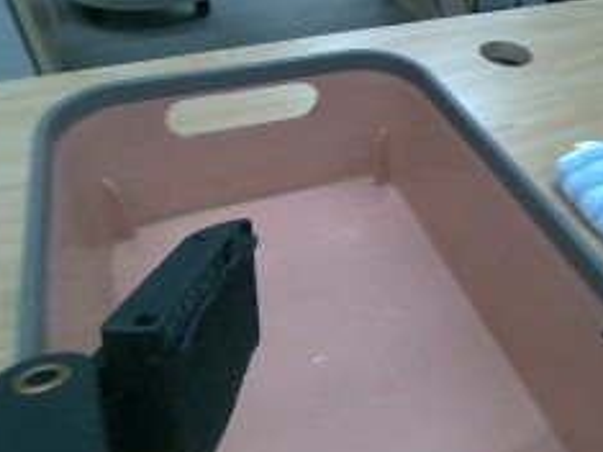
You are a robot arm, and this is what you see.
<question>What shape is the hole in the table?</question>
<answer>The hole in the table is round.</answer>
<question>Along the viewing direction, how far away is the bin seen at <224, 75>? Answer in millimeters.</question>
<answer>around 302 mm</answer>
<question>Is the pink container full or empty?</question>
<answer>Empty</answer>
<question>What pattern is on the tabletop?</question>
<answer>Woodgrain</answer>
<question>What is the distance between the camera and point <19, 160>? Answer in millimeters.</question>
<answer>around 393 mm</answer>
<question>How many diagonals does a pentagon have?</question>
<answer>A pentagon has five diagonals.</answer>
